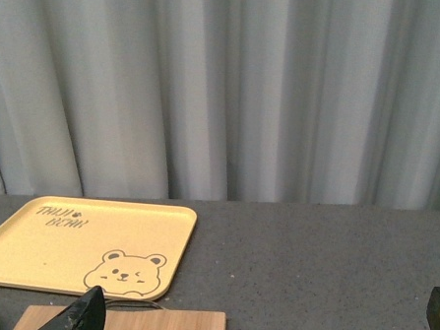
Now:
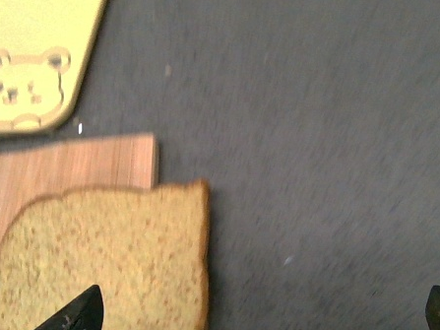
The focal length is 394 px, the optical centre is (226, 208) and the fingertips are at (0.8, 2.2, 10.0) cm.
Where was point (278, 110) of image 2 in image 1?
[307, 309]
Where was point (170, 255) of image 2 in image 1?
out of view
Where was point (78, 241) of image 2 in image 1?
out of view
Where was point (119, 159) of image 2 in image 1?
[201, 323]
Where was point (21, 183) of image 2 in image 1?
out of view
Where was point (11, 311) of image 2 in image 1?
out of view
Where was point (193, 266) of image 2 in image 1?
out of view
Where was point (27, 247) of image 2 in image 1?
out of view
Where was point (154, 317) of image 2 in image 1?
out of view
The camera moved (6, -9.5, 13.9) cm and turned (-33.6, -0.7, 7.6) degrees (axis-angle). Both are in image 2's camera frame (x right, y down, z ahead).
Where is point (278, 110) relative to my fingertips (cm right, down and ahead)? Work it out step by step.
Same point in image 1: (307, 309)
Lens distortion: small
Without the rotation = (307, 309) rotated by (33.6, 0.7, -7.6) degrees = (312, 58)
Disparity in y = 58 − 110 = -52 px
Pixels from centre = 58 − 208 = -150 px
Depth = (focal length × move down − pixels from centre × move ahead) ÷ disparity = (394 × (-9.5) − (-150) × 13.9) ÷ (-52) = (-3743 − (-2085)) ÷ (-52) = -1658 ÷ (-52) = 31.9 cm
Right of the camera = (x − centre x) × depth ÷ focal length = (278 − 226) × 31.9 ÷ 394 = 4.2 cm
Down from the camera = (y − centre y) × depth ÷ focal length = (110 − 208) × 31.9 ÷ 394 = -7.9 cm
Offset = (right, down, depth) − fingertips = (4.2, -7.9, 31.9) − (0.8, 2.2, 10.0) = (3.4, -10.1, 21.9) cm
Would closing now pinch that exact spot? no
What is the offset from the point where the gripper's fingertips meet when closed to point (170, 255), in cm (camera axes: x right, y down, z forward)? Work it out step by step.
Same point in image 1: out of view, so can't triangulate
Depth by eye ≈ 25.0 cm
Right of the camera = (x − centre x) × depth ÷ focal length = (170 − 226) × 25.0 ÷ 394 = -3.6 cm
Down from the camera = (y − centre y) × depth ÷ focal length = (255 − 208) × 25.0 ÷ 394 = 3.0 cm
Offset = (right, down, depth) − fingertips = (-3.6, 3.0, 25.0) − (0.8, 2.2, 10.0) = (-4.4, 0.8, 15.0) cm
Would closing now pinch that exact spot? no
